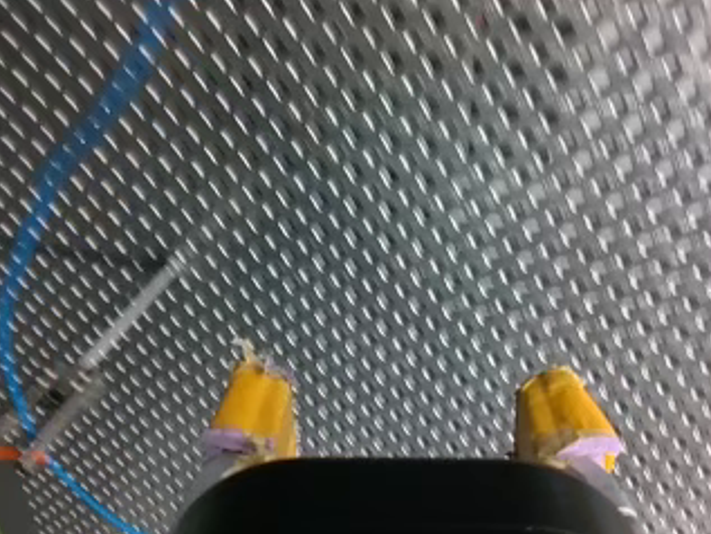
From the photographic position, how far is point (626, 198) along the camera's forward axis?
342 mm

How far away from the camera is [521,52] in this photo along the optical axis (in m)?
0.319

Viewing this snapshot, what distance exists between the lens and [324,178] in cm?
37.9

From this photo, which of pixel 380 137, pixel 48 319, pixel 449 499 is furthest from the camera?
pixel 48 319

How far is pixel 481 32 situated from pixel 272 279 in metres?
0.193

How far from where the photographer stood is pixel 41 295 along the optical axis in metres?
0.481

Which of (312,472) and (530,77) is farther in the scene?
(530,77)

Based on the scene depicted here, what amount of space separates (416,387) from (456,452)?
61 millimetres

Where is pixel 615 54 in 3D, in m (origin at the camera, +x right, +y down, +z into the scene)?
(0.120, -0.098, 0.309)

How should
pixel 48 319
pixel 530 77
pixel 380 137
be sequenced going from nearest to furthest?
pixel 530 77, pixel 380 137, pixel 48 319

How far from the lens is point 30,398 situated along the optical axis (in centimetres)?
53.7

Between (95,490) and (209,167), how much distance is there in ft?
1.108

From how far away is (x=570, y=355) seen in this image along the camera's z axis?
0.398m

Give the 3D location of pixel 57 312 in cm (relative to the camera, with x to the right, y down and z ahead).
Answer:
(-20.7, 3.2, 48.5)

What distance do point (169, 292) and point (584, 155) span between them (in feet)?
0.892

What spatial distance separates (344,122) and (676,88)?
6.41 inches

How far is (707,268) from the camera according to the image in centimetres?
35.0

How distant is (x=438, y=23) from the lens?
323 millimetres

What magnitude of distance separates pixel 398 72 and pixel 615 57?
0.339 feet

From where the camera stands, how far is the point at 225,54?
1.169 feet

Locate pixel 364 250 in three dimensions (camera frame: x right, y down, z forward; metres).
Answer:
(0.005, -0.010, 0.396)

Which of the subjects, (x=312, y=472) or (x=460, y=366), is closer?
(x=312, y=472)

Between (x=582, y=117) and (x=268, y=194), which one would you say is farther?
(x=268, y=194)
